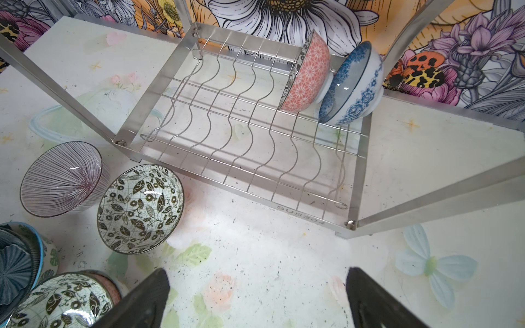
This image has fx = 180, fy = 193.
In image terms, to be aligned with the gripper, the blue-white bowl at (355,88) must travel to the left.
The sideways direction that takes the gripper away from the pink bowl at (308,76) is left.
